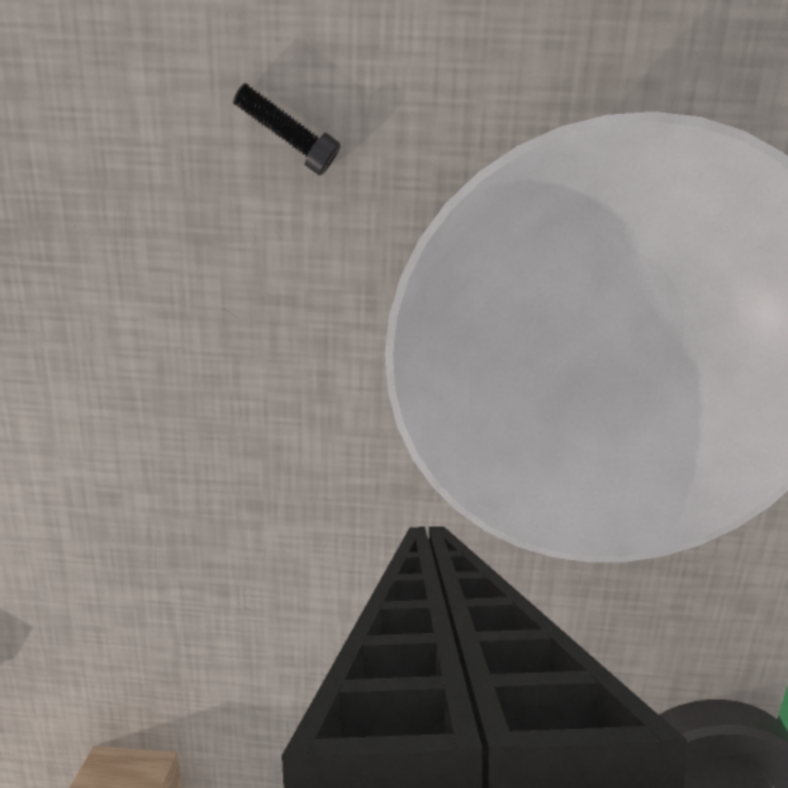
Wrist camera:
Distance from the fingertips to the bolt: 187 millimetres.
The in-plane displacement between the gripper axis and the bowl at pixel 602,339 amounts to 86 millimetres to the right and 36 millimetres up.
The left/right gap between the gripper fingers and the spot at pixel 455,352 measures 22 millimetres to the right.
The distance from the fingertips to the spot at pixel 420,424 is 125 millimetres.
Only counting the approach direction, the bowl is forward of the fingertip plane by 147 millimetres.
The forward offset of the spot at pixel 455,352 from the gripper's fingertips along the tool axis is 143 millimetres.
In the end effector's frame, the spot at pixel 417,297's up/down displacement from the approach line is 55 millimetres up.
